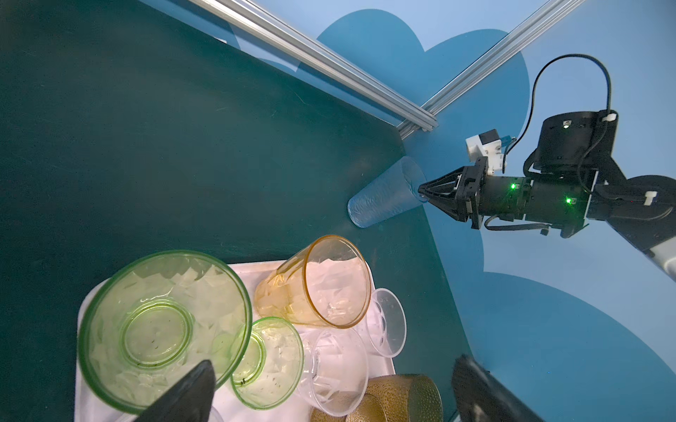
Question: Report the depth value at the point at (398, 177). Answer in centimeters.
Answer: Roughly 37.4 centimeters.

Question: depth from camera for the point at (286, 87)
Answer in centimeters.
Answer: About 45.6 centimeters.

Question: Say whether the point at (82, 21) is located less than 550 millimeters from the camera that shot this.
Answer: yes

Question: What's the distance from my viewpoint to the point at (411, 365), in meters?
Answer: The depth is 0.457 meters.

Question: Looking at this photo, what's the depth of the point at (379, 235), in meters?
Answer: Roughly 0.509 meters.

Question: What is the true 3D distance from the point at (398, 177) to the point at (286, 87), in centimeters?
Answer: That's roughly 27.5 centimeters.

